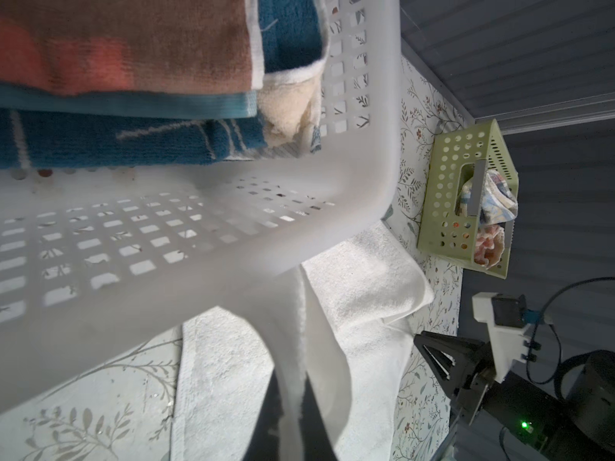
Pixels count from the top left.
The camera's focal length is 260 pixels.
<question>Estimate depth: pixel (550, 404).
1) 29.8 centimetres
2) 15.7 centimetres</question>
<answer>1</answer>
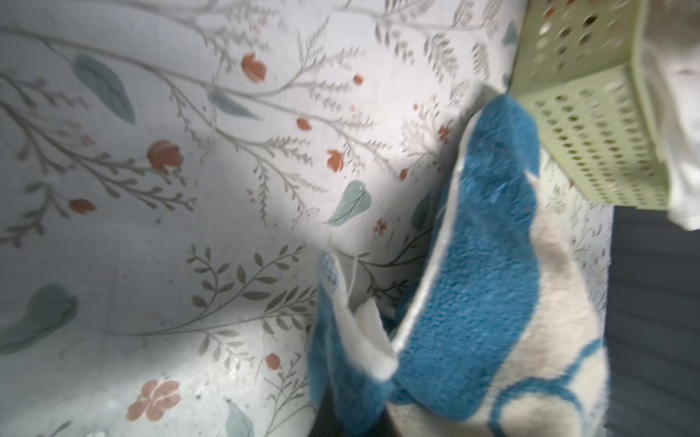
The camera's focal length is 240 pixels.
<question>Estimate depth: pixel (272, 59).
1) 7.6 centimetres
2) 11.7 centimetres
3) 5.0 centimetres</question>
<answer>2</answer>
